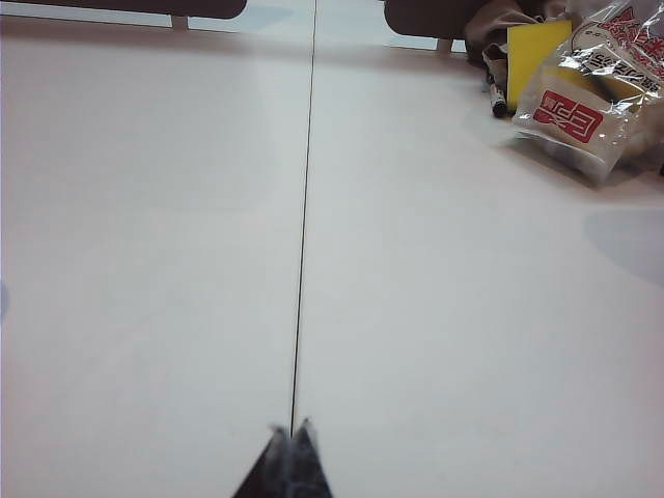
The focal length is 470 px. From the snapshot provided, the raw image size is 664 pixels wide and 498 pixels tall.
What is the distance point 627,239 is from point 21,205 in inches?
17.71

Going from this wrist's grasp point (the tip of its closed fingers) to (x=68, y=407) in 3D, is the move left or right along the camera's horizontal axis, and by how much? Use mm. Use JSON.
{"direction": "left", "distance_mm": 114}

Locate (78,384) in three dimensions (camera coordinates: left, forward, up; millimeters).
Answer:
(124, 227, -66)

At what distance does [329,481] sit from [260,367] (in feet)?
0.221

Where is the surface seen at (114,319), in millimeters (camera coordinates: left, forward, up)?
(123, 261, -39)

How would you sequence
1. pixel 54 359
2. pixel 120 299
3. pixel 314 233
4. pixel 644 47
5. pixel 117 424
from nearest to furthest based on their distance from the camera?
pixel 117 424 → pixel 54 359 → pixel 120 299 → pixel 314 233 → pixel 644 47

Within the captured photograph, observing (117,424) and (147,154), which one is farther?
(147,154)

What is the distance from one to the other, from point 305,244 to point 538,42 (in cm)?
40.2

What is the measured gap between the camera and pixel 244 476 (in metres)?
0.200

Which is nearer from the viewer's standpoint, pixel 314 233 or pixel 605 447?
pixel 605 447

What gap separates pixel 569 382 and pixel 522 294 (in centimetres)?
6.8

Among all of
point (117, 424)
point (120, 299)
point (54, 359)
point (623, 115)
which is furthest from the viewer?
point (623, 115)

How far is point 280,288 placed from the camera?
0.955 feet

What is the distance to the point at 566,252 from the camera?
34.8 cm

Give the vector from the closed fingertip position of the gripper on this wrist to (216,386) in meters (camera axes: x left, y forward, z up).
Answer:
(0.051, 0.137, -0.031)

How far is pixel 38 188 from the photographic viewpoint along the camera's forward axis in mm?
353

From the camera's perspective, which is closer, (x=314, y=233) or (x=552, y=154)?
(x=314, y=233)

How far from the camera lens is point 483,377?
252mm

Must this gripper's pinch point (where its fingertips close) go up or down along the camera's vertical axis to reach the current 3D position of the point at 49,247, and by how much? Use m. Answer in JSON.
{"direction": "up", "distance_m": 0.037}

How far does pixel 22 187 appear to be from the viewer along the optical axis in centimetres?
35.1

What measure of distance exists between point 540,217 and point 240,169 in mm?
250

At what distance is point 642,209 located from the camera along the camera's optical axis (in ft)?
1.338

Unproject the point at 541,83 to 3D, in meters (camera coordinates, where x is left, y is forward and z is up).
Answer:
(-0.198, 0.462, 0.160)

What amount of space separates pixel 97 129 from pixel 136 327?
25.7 centimetres

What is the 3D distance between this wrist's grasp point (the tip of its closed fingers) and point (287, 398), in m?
0.141

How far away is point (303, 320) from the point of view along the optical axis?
10.72 inches

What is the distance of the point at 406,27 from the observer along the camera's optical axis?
712mm
